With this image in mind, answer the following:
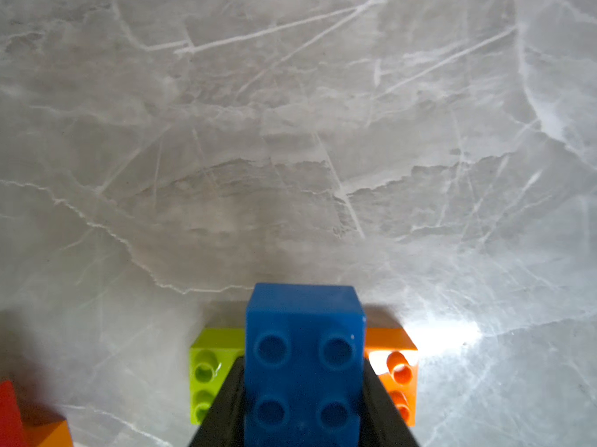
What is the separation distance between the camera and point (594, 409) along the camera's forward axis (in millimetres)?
147

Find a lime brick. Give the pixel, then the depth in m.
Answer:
(208, 368), 0.129 m

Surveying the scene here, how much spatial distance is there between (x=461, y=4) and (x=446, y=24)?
0.010 meters

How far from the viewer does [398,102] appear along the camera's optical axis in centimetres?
13.3

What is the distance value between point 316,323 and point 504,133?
0.123m

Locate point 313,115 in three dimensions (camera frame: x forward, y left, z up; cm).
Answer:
(13.5, -0.7, 4.7)

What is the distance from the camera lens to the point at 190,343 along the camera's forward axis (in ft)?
0.484

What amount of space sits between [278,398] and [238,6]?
14.6cm

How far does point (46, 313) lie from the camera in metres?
0.147

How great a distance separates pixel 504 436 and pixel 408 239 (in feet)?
0.338

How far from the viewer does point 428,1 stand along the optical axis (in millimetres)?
128

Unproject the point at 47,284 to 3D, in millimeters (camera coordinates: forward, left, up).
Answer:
(146, 122, -27)

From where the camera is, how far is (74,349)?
0.149 metres

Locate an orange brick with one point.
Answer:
[396, 372]

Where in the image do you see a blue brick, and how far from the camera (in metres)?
[304, 359], 0.078 metres

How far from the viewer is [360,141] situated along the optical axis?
136 millimetres

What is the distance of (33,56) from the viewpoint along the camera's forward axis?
13.5 centimetres
